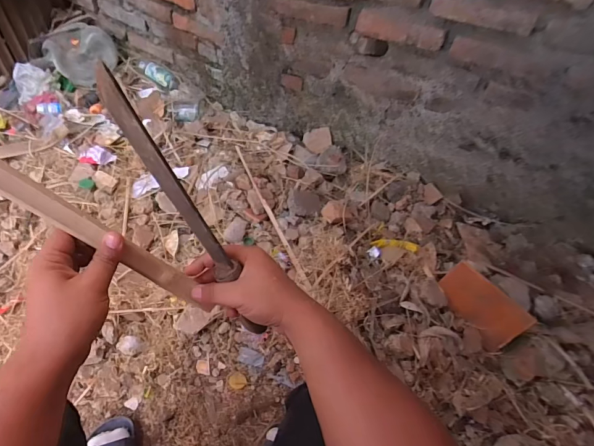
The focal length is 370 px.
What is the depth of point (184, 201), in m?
0.363
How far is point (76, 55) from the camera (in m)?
1.273
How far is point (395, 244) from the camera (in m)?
1.022
